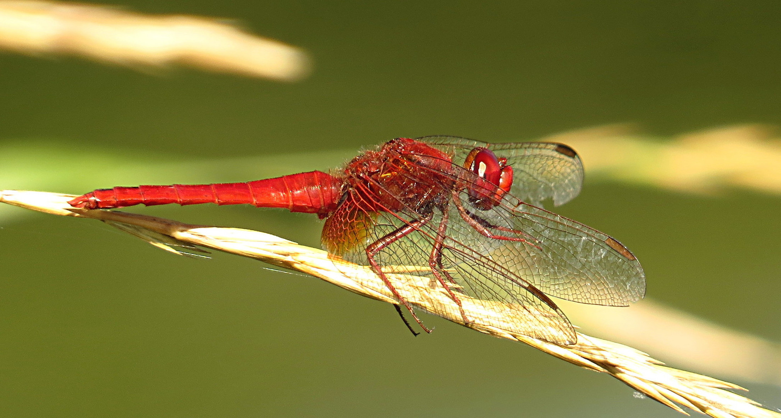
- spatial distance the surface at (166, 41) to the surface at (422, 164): 3 cm
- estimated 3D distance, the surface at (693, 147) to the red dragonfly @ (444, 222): 4 cm
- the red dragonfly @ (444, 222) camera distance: 4 cm
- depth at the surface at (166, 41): 5 cm
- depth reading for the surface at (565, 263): 4 cm
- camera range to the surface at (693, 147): 6 cm
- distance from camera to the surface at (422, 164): 4 cm
